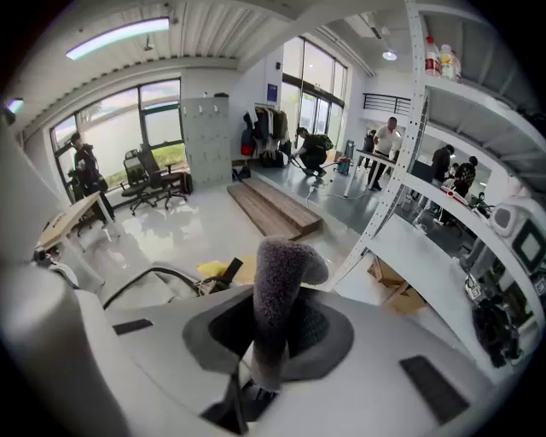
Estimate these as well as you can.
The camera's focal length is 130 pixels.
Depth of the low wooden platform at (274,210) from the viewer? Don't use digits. one hundred eighty-one centimetres
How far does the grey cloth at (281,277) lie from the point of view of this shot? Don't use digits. six centimetres
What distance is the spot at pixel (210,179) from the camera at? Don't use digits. two hundred fifty-eight centimetres
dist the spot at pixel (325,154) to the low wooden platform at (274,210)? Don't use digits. one hundred seventy-five centimetres
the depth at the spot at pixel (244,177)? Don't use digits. two hundred ninety-one centimetres
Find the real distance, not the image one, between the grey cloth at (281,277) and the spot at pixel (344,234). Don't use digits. one hundred fifty-two centimetres
